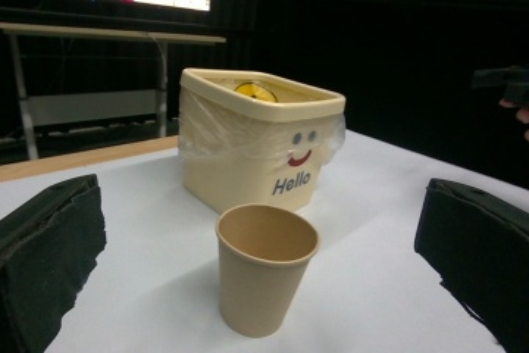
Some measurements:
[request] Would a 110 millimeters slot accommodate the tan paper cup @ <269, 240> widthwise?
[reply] Yep
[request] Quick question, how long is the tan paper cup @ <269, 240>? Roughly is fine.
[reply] Approximately 98 millimeters
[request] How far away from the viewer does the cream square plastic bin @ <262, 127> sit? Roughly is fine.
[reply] Approximately 312 millimeters
